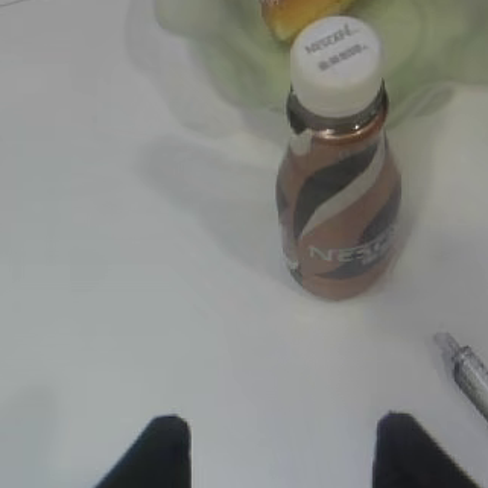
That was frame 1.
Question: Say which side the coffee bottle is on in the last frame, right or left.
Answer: right

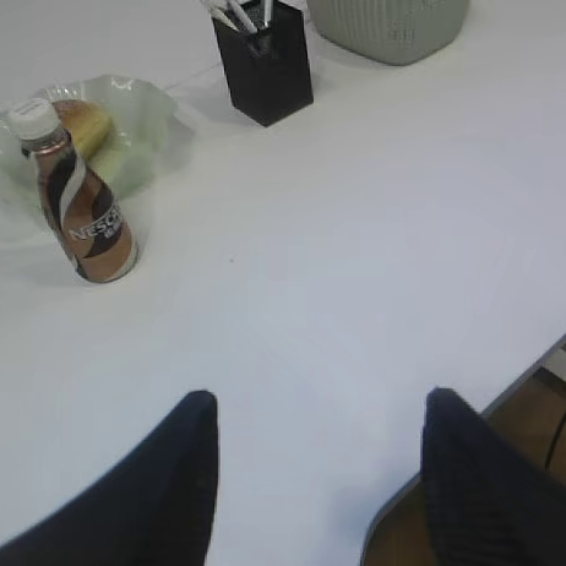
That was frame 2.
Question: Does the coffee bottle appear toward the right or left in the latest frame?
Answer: left

